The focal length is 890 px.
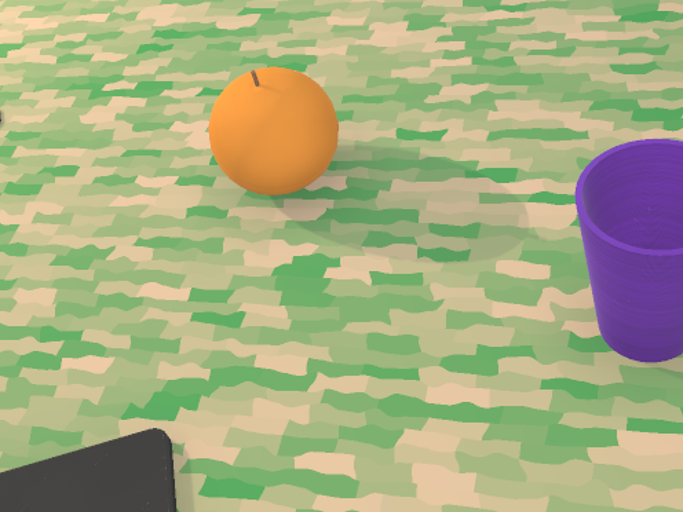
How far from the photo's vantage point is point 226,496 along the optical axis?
17.09 inches

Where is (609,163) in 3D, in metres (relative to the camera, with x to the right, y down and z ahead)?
(0.122, -0.042, 0.400)

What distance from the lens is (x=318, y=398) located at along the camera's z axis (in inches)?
18.06

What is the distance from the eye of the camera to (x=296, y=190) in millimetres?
542

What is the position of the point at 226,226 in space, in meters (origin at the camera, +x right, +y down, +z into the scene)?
(-0.072, -0.019, 0.555)

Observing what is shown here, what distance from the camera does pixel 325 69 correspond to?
637 millimetres

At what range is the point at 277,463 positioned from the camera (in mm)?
440

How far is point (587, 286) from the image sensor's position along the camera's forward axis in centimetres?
46.8

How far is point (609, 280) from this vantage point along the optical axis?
15.30 inches

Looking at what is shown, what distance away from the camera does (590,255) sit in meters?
0.391

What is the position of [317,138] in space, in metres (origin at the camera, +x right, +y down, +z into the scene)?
(-0.014, -0.069, 0.519)

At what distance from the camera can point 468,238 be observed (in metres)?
0.507
